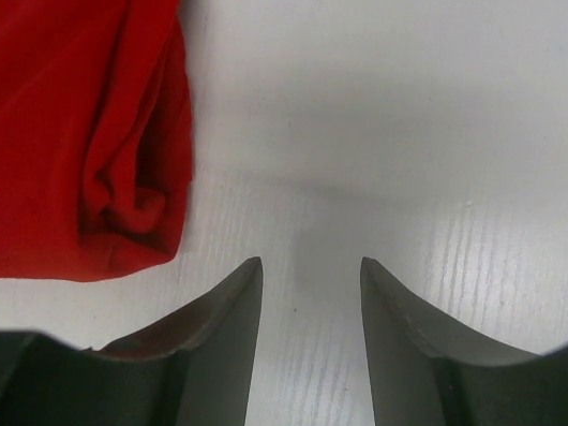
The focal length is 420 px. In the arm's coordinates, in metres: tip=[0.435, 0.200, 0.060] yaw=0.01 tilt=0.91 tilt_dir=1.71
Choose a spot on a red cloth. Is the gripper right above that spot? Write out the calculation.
Red cloth: at (80, 111)
Where the gripper would land: (326, 258)
Error right in the image ≈ -0.082 m
Error up in the image ≈ 0.058 m
Image right, in the arm's axes = (cos(yaw), sin(yaw)) = (cos(0.01), sin(0.01)) = (1.000, 0.010)
Image up, in the arm's axes = (-sin(yaw), cos(yaw)) = (-0.010, 1.000)
Move = error right * image right + error up * image up = -0.082 * (1.000, 0.010) + 0.058 * (-0.010, 1.000) = (-0.083, 0.057) m
Target = tip + move = (0.435, 0.200) + (-0.083, 0.057) = (0.352, 0.257) m
Distance to move = sqrt((-0.083)^2 + 0.057^2) = 0.101 m
Lined up (within 0.02 m)? 0.101 >= 0.02, so no
